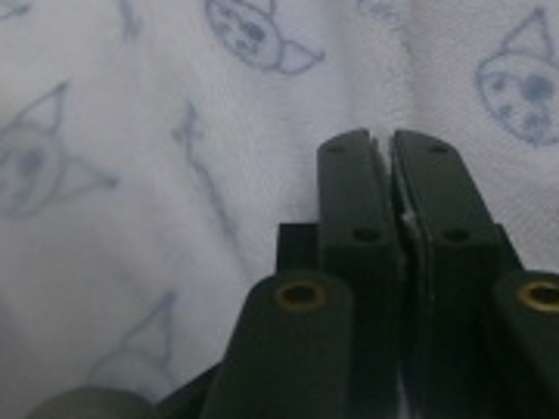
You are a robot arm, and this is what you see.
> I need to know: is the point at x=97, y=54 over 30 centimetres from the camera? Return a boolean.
False
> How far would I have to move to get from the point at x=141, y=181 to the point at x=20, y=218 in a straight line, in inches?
0.9 inches
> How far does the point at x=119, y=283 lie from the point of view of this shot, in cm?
Its depth is about 12.4 centimetres.
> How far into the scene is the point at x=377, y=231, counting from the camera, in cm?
7.7 centimetres from the camera.
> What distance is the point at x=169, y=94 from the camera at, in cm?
It's about 12.9 centimetres away.
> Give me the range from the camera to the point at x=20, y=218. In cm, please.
12.9 centimetres from the camera.
